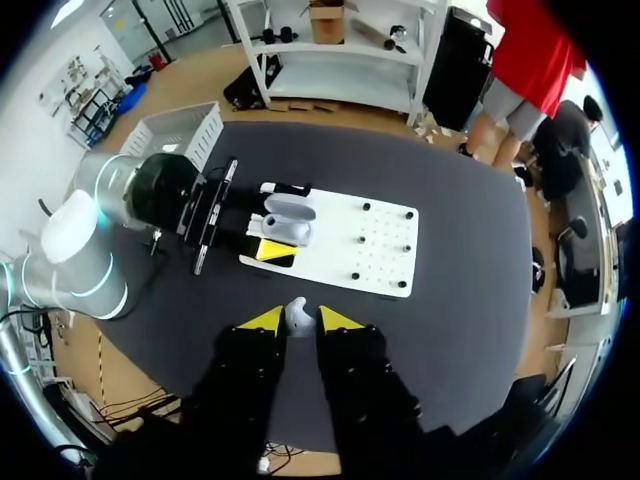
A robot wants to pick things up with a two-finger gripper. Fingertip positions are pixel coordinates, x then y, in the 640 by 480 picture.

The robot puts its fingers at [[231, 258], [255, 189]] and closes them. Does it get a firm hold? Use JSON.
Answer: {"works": true}

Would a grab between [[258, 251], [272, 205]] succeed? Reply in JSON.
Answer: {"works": false, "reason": "slips"}

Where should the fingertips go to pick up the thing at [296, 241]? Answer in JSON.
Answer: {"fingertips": [[262, 269], [269, 187]]}

